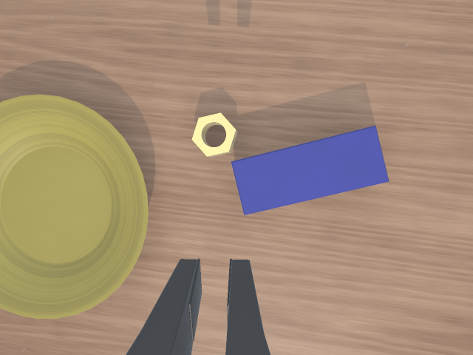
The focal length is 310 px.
0.17m forward along the gripper axis — would that still leave it short of the block seen at [310, 170]?
=> no
Relative to the gripper, where exactly is the nut seen at [202, 131]: left/right, above/below, ahead/behind, in m? Round it.
=> 0.02m to the left, 0.03m up and 0.11m forward in the hand's frame.
Operator check: the plate seen at [65, 207] left or right of TCP?
=> That's left.
In the direction the gripper is pointing, how far off is the plate seen at [65, 207], in m? Round it.
=> Around 0.10m to go.
